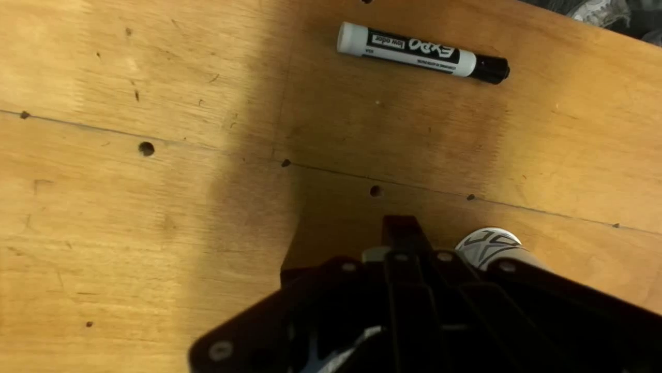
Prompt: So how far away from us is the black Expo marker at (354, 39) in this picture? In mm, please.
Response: 234 mm

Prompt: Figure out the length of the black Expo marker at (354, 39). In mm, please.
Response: 119 mm

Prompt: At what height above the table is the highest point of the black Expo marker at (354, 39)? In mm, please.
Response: 18 mm

